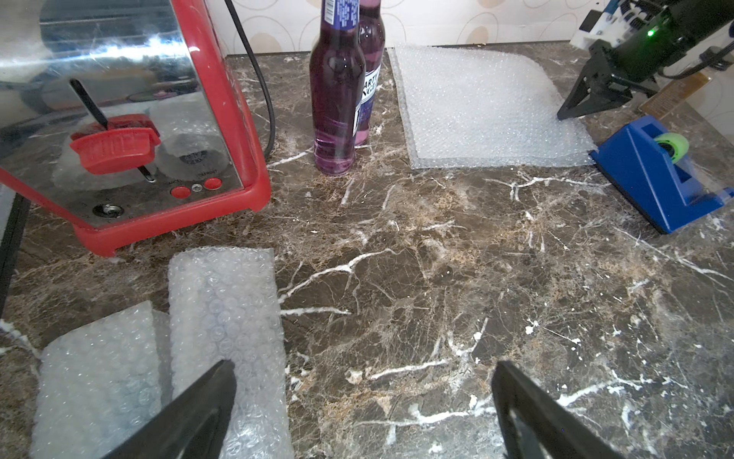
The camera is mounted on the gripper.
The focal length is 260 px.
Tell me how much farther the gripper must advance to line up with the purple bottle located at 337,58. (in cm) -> 19.8 cm.
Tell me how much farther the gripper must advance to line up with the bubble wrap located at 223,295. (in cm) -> 9.3 cm.
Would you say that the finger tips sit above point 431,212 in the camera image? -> No.
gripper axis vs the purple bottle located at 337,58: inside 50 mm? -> No.
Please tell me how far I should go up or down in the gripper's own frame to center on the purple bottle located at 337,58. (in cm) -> Up by 11.1 cm.
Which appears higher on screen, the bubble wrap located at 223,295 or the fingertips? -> The bubble wrap located at 223,295.
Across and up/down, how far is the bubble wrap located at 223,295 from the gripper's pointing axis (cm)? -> Left by 10.9 cm, down by 4.4 cm.
